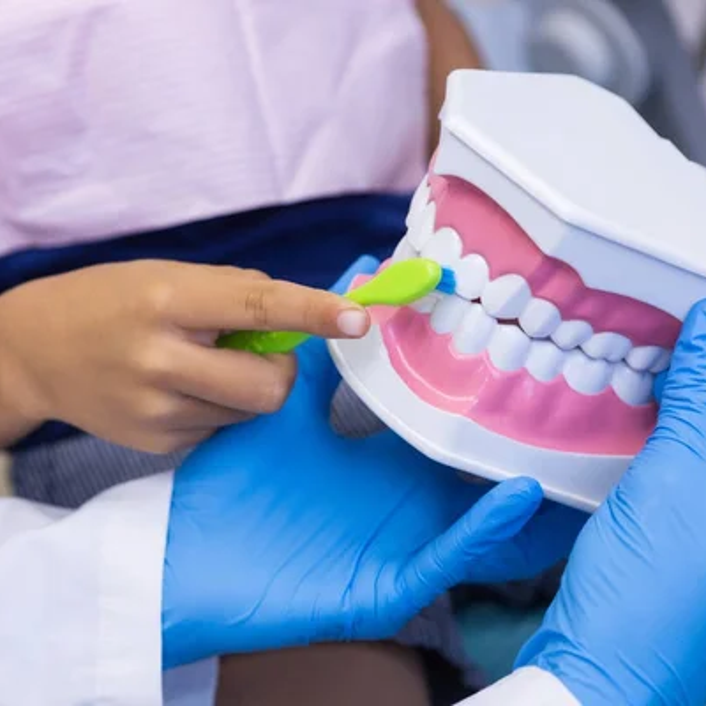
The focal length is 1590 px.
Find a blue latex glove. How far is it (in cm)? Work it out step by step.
Pixel: (332, 532)
Endpoints: (166, 549), (576, 514)
Span in the image = √((576 − 166)² + (549 − 514)²) = 411 px
True span ≈ 17.1 cm
Distance from the camera = focal length × true span / span in the image = 1590 × 17.1 / 411 = 66.2 cm
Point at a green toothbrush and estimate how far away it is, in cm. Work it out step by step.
Pixel: (366, 295)
Endpoints: (217, 346), (452, 270)
Span in the image = √((452 − 217)² + (346 − 270)²) = 247 px
True span ≈ 9.2 cm
Distance from the camera = focal length × true span / span in the image = 1590 × 9.2 / 247 = 59.2 cm
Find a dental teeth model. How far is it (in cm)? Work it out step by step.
Pixel: (549, 283)
Endpoints: (475, 473), (623, 103)
Span in the image = √((623 − 475)² + (473 − 103)²) = 399 px
True span ≈ 15.0 cm
Distance from the camera = focal length × true span / span in the image = 1590 × 15.0 / 399 = 59.8 cm
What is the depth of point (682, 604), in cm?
57.7
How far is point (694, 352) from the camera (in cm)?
58.4
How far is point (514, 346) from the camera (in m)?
0.597
